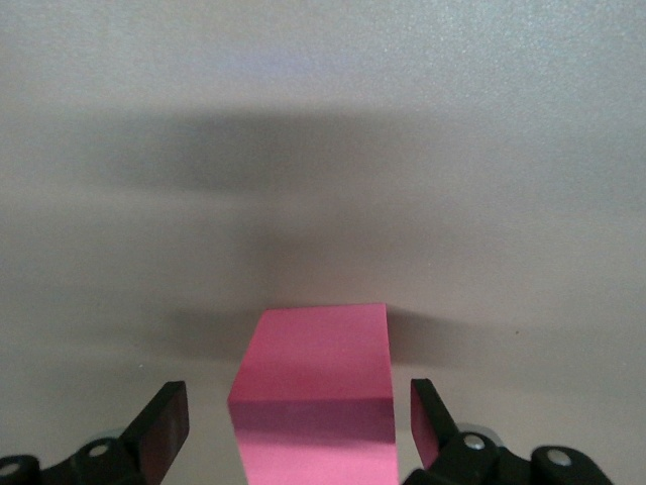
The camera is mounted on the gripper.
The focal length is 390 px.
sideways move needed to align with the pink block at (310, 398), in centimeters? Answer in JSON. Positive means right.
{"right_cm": 0.6}
